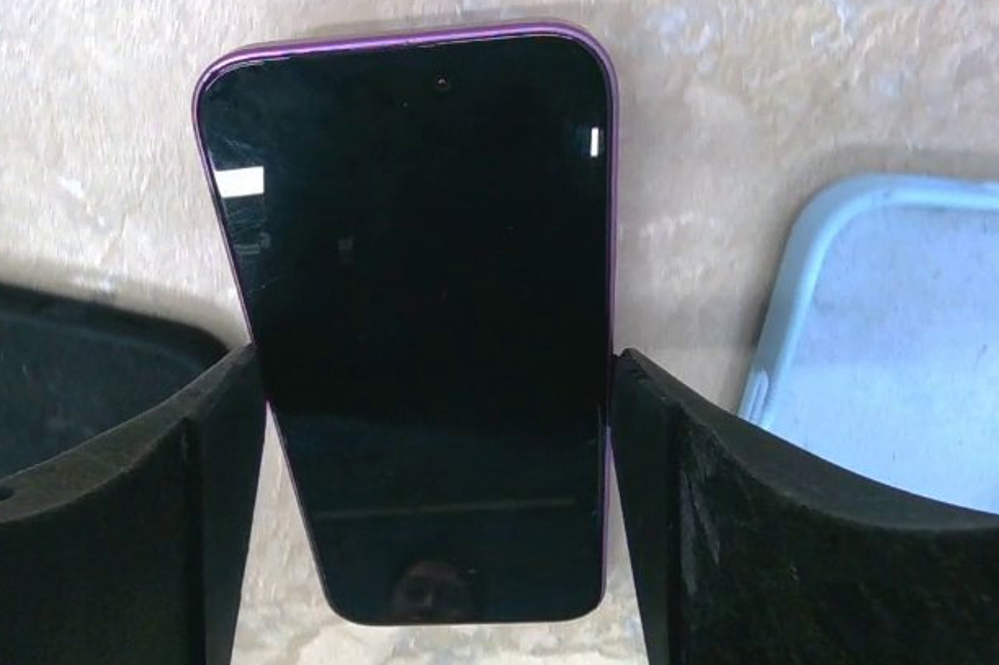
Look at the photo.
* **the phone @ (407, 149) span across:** 0.07 m
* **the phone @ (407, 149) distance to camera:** 0.12 m
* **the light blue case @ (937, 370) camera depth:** 0.15 m
